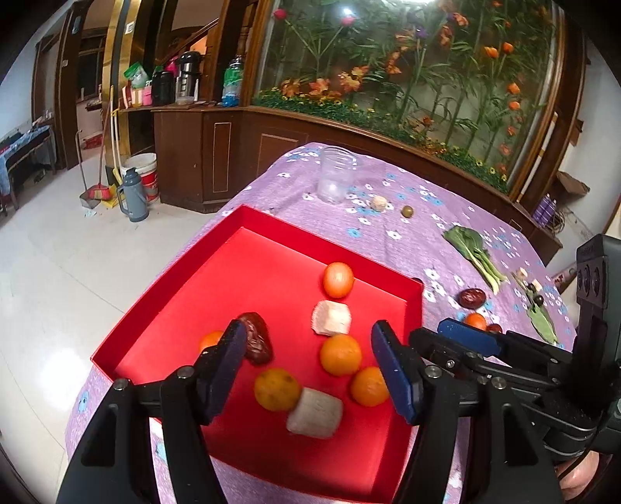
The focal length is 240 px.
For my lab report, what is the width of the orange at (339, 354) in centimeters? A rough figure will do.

Roughly 3 cm.

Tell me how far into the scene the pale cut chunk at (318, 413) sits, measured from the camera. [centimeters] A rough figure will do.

Roughly 13 cm.

